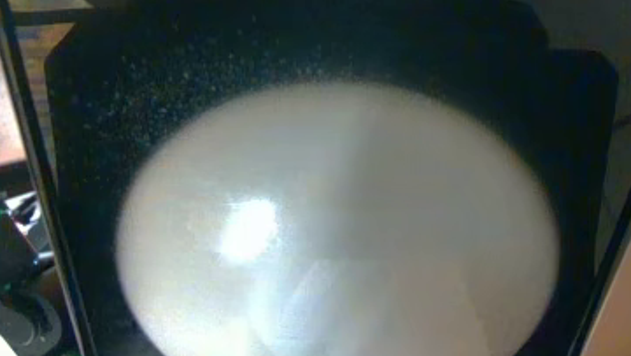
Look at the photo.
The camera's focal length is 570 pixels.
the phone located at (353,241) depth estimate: 7 centimetres
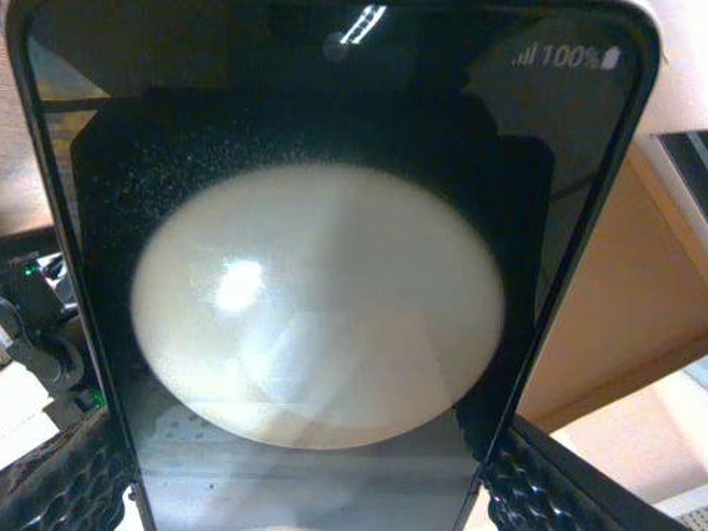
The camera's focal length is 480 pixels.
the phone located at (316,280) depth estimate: 7 centimetres
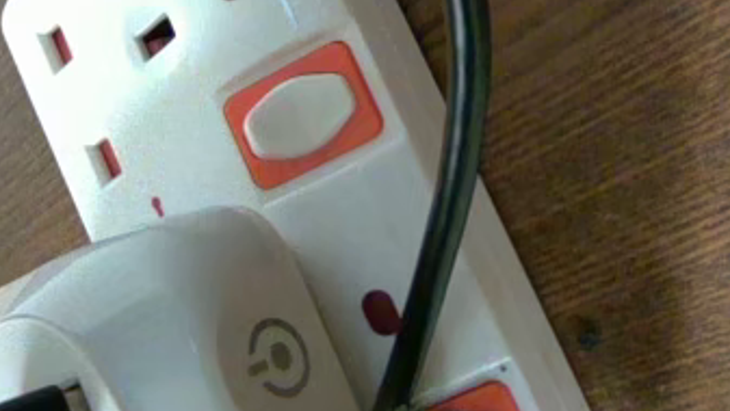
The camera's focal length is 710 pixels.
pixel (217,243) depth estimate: 9 centimetres
